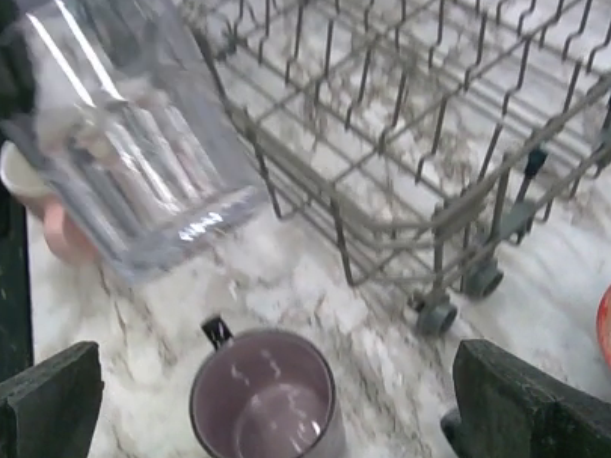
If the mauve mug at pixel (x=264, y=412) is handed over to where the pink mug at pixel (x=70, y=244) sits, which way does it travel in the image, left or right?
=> Left
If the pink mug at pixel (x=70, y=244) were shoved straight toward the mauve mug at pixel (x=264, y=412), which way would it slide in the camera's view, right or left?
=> Right
